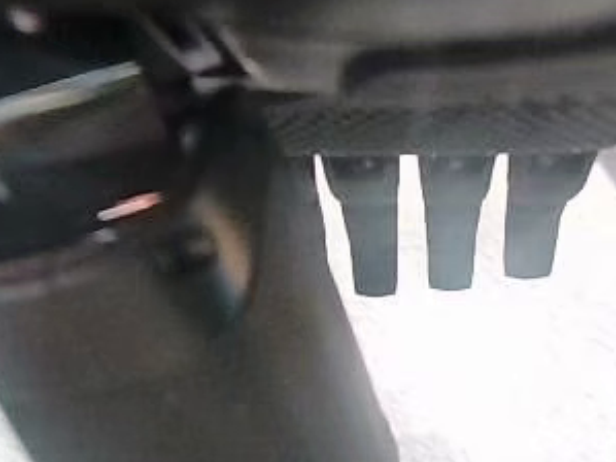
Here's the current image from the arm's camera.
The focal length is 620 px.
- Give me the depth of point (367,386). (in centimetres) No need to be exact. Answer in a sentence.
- Point (367,386) appears at a camera distance of 8 cm.
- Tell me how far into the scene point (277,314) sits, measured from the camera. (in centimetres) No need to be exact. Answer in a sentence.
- Point (277,314) sits 6 cm from the camera.
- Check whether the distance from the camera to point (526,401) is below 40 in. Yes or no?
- Yes
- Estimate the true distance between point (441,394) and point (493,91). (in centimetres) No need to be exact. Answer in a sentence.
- The straight-line distance between point (441,394) and point (493,91) is 44 cm.
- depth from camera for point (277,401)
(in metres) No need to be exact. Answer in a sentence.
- The distance between the lens and point (277,401) is 0.06 m.
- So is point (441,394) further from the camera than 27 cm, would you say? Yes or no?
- Yes
